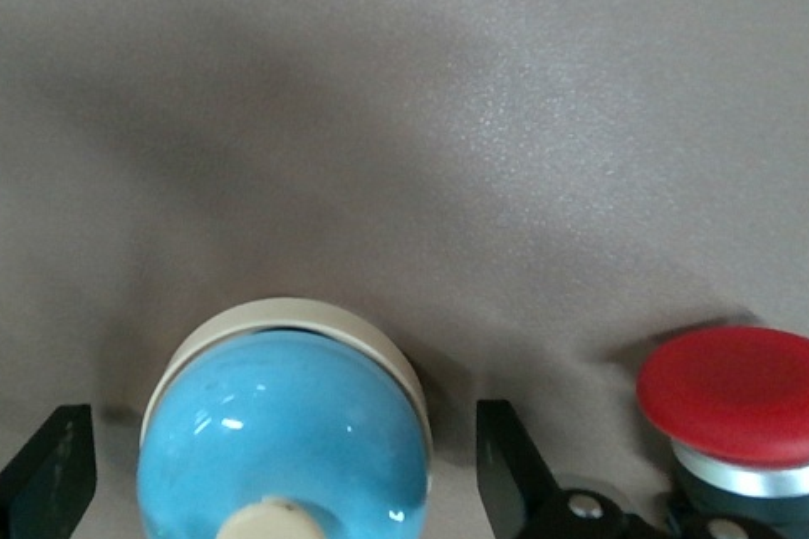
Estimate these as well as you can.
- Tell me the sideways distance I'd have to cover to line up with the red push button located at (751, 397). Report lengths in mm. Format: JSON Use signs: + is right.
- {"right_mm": 86}
